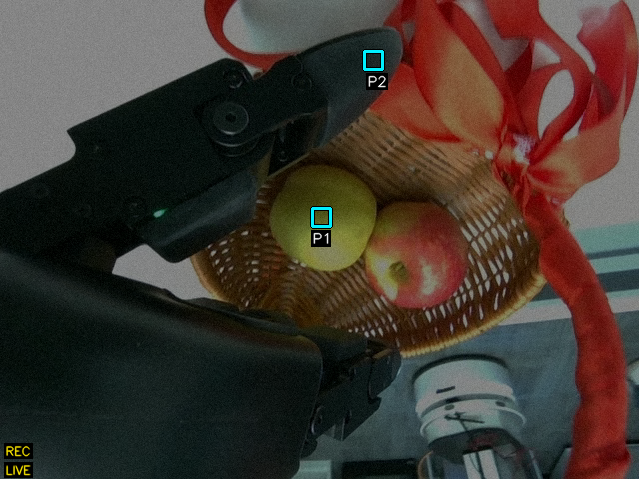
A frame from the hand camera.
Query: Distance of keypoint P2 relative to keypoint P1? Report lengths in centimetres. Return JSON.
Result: {"estimate_cm": 12.5}
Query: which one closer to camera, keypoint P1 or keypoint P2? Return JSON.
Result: {"estimate": "keypoint P2"}
